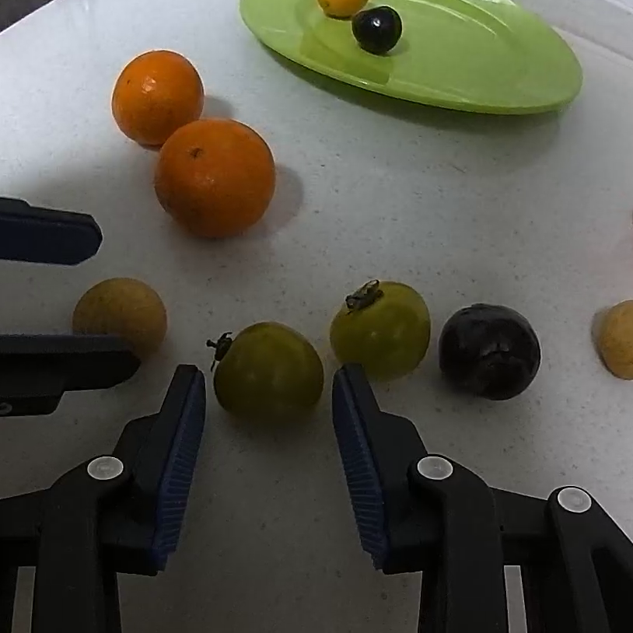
Width of the small orange fruit at (215, 168) please.
4.0 centimetres
Tell me the distance from the camera to the green plate at (470, 49).
26.4 centimetres
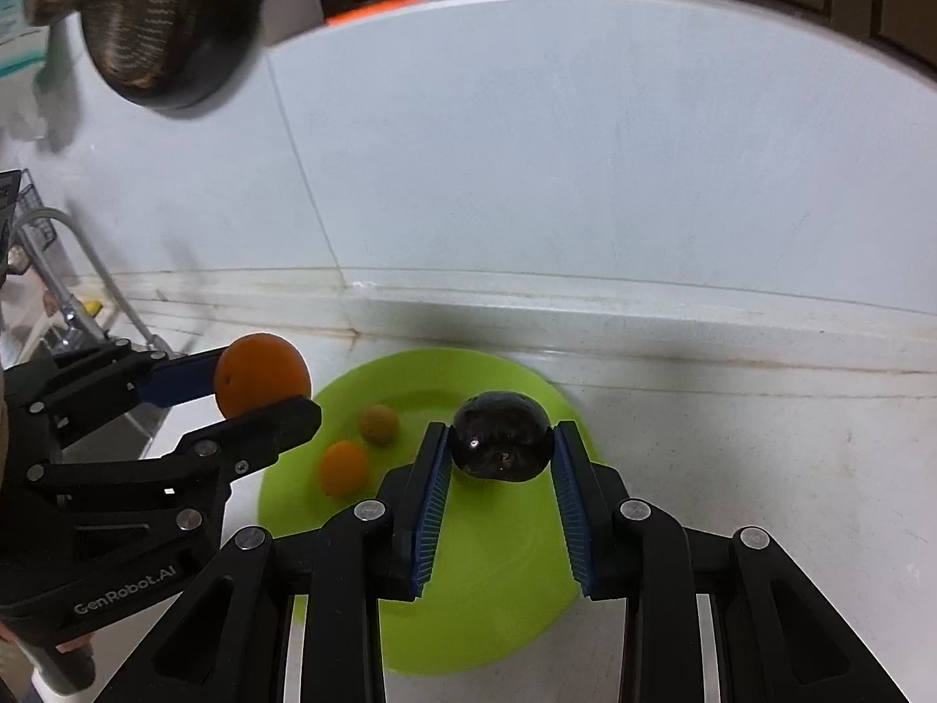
Width of the dark round fruit at (500, 431) please.
2.9 centimetres
Tell me the distance from the camera to the green plate at (500, 584).
18.7 centimetres
